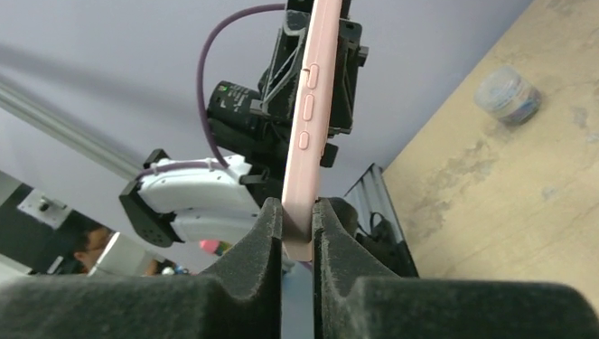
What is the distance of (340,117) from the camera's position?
278mm

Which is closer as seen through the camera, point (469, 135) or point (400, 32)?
point (469, 135)

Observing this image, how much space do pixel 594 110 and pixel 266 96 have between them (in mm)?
347

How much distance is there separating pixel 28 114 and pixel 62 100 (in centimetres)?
6.6

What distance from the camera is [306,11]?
35.1 cm

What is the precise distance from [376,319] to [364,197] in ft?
2.450

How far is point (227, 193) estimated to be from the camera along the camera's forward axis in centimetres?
47.8

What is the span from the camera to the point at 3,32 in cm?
72.2

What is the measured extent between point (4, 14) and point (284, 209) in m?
0.836

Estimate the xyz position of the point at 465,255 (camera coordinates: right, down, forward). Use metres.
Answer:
(0.192, 0.099, 0.450)

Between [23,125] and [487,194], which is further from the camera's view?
[23,125]

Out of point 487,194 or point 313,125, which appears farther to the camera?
point 487,194

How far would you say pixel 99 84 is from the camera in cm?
75.6

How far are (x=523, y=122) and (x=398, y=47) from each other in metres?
0.281

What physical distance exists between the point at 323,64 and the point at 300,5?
9.14 inches

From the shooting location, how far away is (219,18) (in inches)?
27.05

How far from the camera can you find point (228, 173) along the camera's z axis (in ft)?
1.532

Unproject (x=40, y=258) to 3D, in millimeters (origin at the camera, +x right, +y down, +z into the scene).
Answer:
(-739, 255, 1117)

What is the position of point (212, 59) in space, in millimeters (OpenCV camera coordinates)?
(-158, -201, 716)

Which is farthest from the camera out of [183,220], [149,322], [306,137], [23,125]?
[23,125]

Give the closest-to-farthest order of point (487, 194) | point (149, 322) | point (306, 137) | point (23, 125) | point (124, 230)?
point (149, 322) < point (306, 137) < point (487, 194) < point (23, 125) < point (124, 230)

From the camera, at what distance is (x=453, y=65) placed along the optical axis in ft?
2.301

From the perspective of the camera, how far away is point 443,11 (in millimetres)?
662
